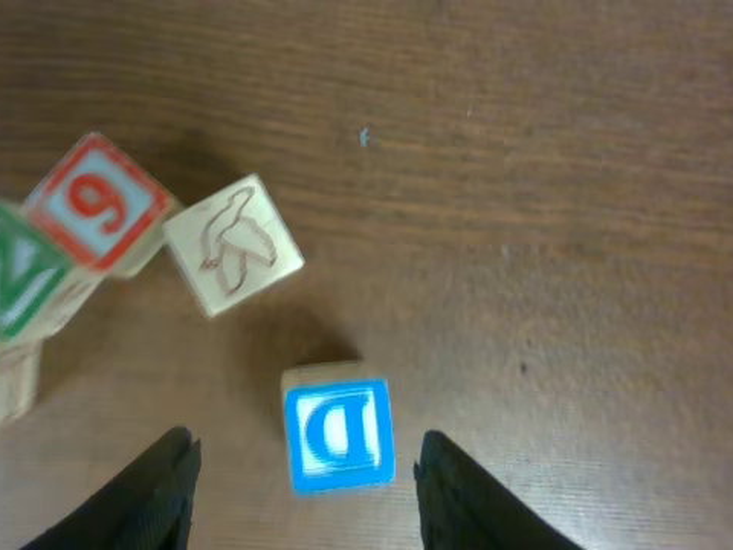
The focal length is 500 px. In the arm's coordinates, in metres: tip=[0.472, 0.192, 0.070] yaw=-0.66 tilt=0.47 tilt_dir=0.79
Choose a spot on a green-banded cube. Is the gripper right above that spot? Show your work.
Green-banded cube: at (0, 272)
Where the gripper would land: (293, 401)
Error right in the image: about -0.084 m
Error up in the image: about 0.036 m
Image right, in the arm's axes = (cos(yaw), sin(yaw)) = (cos(-0.66), sin(-0.66)) = (0.790, -0.613)
Image up, in the arm's axes = (-sin(yaw), cos(yaw)) = (0.613, 0.790)
Move = error right * image right + error up * image up = -0.084 * (0.790, -0.613) + 0.036 * (0.613, 0.790) = (-0.044, 0.080) m
Goal = tip + move = (0.472, 0.192) + (-0.044, 0.080) = (0.428, 0.272) m
Length of the move = sqrt((-0.044)^2 + 0.080^2) = 0.091 m
Lined up (within 0.02 m)? 0.091 >= 0.02, so no
